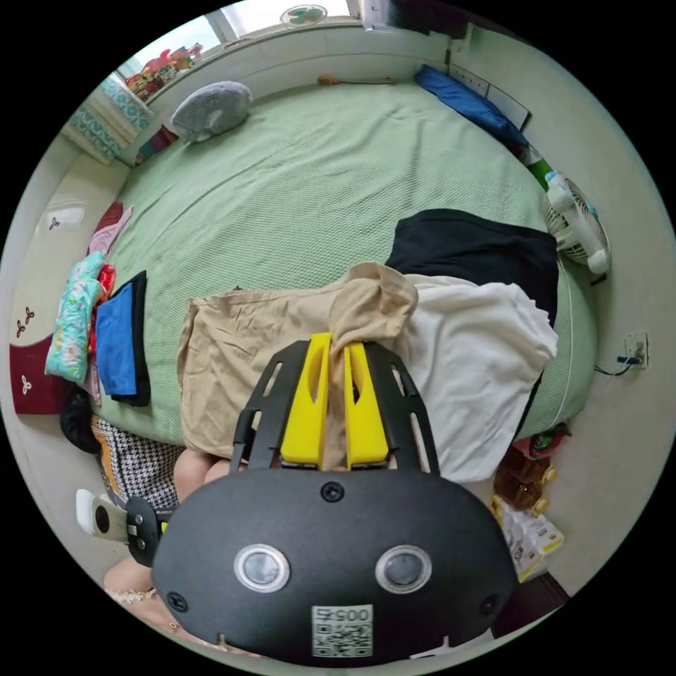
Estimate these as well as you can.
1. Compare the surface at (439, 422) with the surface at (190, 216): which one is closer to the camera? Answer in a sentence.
Between the surface at (439, 422) and the surface at (190, 216), the one more in the foreground is the surface at (439, 422).
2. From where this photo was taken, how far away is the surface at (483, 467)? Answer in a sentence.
In this image, the depth of the surface at (483, 467) is roughly 0.215 meters.
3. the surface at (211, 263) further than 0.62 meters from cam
Nope
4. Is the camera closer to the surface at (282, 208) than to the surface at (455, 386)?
Nope
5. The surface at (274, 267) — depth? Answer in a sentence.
The surface at (274, 267) sits 0.323 meters from the camera.
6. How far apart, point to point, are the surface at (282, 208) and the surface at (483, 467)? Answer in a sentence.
The segment joining the surface at (282, 208) and the surface at (483, 467) has a length of 0.584 meters.
